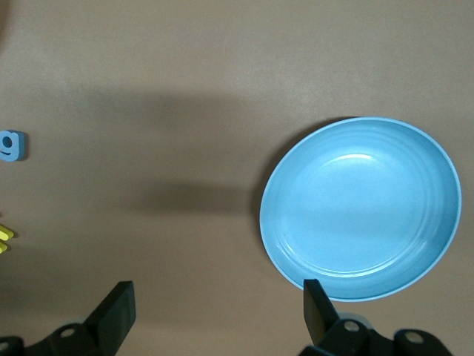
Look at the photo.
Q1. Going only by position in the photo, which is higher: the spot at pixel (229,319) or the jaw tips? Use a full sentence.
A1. In the photo, the jaw tips appear higher than the spot at pixel (229,319).

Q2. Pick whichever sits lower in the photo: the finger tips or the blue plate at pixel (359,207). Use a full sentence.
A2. The finger tips are lower in the photo.

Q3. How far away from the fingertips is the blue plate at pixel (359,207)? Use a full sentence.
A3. Distance from the claw tips to the blue plate is estimated at 20.1 centimeters.

